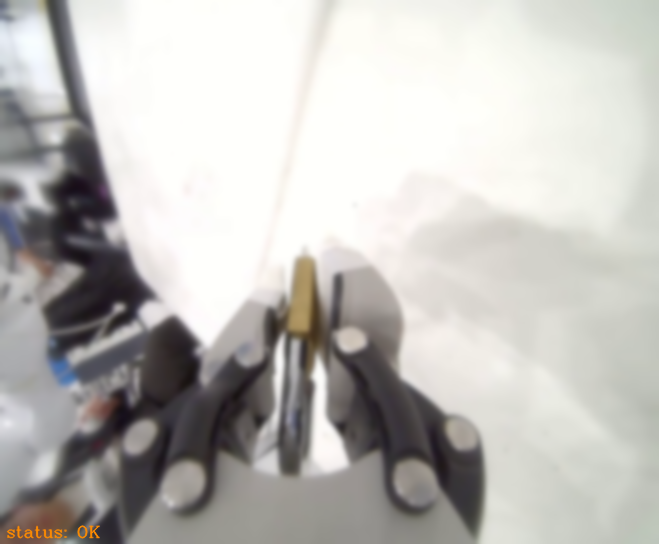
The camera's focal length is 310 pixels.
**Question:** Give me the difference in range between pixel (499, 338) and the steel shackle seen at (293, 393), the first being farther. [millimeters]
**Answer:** Approximately 45 mm.

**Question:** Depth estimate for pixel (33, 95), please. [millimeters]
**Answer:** That's 2276 mm.

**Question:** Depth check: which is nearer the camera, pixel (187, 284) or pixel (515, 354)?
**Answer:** Pixel (515, 354), by the look of it.

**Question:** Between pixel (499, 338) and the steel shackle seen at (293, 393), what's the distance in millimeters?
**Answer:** My estimate is 99 mm.

